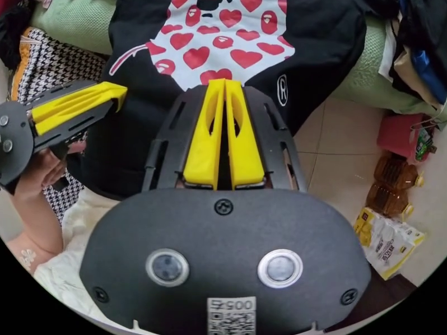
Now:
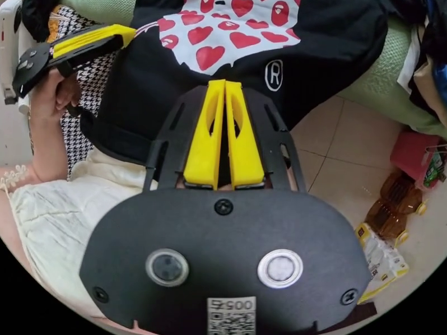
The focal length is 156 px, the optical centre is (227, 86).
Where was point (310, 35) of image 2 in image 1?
[299, 40]
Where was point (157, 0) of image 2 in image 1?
[136, 15]
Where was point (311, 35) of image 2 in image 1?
[301, 40]
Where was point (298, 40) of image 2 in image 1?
[293, 49]
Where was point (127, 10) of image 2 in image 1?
[104, 30]
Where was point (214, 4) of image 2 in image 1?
[201, 17]
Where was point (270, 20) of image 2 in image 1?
[261, 29]
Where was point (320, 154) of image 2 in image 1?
[311, 152]
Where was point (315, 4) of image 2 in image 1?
[300, 11]
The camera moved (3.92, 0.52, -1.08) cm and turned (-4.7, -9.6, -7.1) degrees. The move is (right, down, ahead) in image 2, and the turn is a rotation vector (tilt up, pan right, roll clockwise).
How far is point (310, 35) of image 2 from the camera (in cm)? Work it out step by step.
Match in image 1: (299, 40)
Lens distortion: too large to triangulate
Depth by eye: about 23.2 cm
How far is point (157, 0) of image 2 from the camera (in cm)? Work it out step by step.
Match in image 1: (136, 15)
Lens distortion: too large to triangulate
Depth by eye: about 31.1 cm
